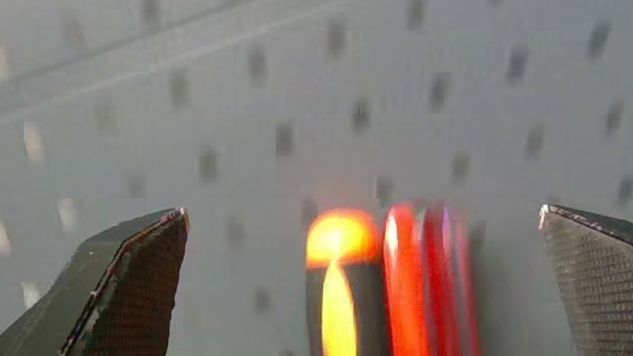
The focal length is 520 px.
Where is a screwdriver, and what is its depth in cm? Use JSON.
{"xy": [346, 283], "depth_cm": 14.9}
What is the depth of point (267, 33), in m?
0.17
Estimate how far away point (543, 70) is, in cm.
16.7
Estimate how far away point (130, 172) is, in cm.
17.7
